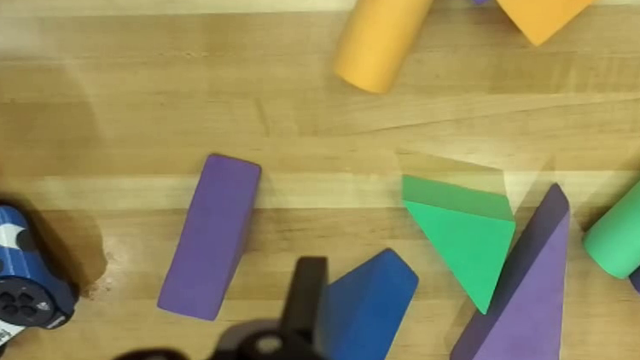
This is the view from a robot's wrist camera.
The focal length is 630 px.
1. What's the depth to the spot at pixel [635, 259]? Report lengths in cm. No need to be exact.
I'd say 38 cm.
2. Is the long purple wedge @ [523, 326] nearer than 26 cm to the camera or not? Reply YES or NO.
NO
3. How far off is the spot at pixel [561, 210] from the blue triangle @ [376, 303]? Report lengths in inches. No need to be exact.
Best guess: 5 in.
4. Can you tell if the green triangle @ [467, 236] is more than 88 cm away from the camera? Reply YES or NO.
NO
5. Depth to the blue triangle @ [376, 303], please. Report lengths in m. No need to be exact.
The depth is 0.41 m.
